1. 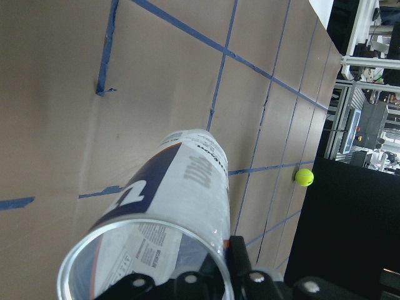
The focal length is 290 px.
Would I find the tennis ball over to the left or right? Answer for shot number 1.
right
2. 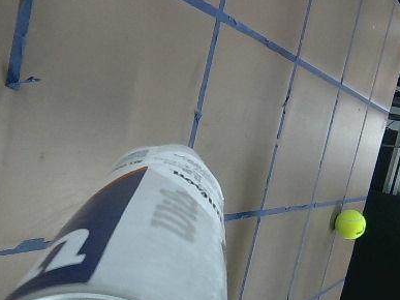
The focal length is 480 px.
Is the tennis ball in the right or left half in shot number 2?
right
